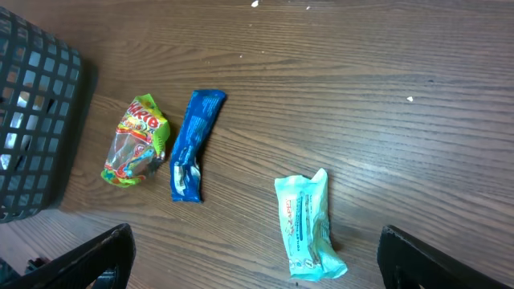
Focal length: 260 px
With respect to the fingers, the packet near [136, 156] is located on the left.
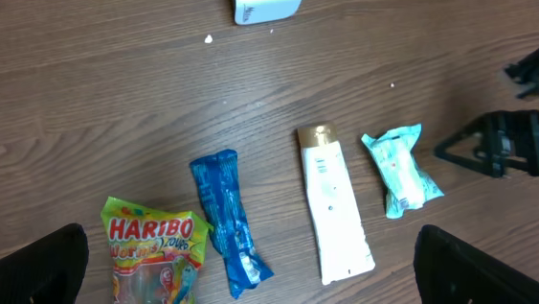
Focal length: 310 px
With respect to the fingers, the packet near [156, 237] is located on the left.
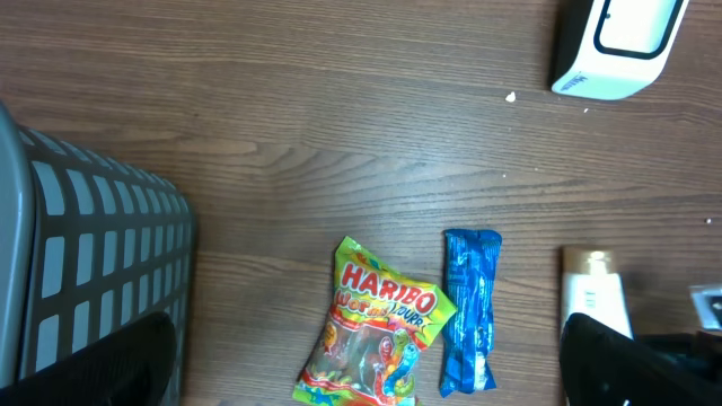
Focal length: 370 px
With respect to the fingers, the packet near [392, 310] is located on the right.
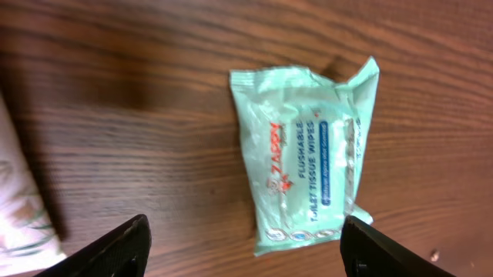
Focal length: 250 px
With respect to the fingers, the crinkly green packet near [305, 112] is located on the right.
